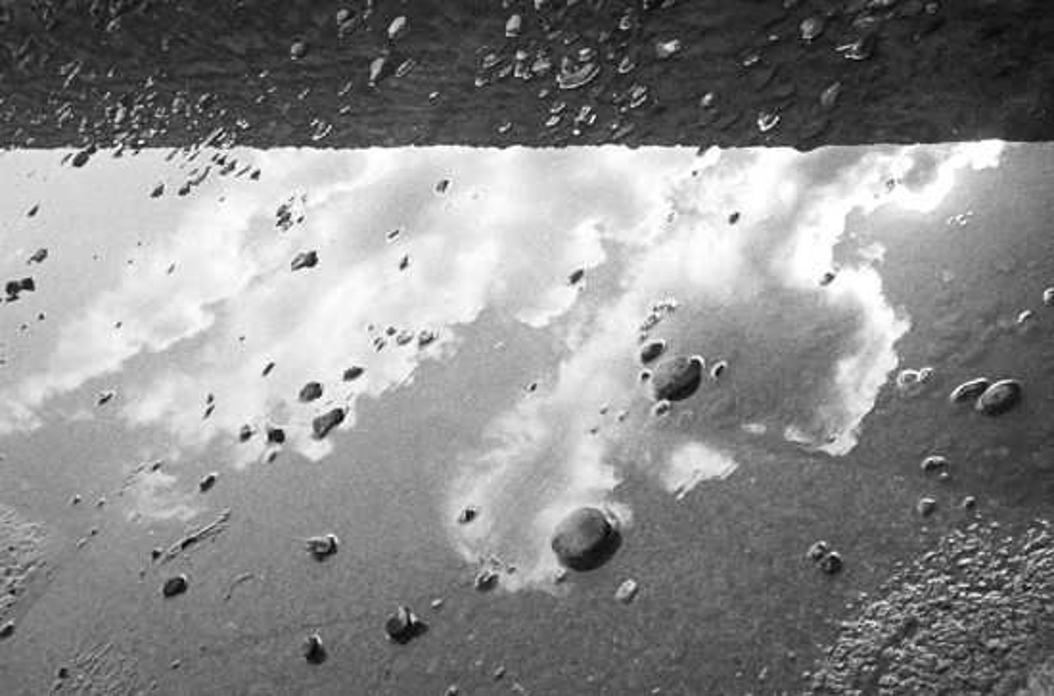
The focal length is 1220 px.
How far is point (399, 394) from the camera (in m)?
2.327
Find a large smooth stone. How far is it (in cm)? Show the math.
Location: (583, 537)
Edges: (560, 560), (606, 514)
Apparent span = sqrt((606 - 560)^2 + (560 - 514)^2) = 65 px
Physical span: about 10.0 cm
Depth = focal length * physical span / apparent span = 1220 * 10.0 / 65 = 187.7 cm
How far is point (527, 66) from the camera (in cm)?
273.9
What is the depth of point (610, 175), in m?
2.467
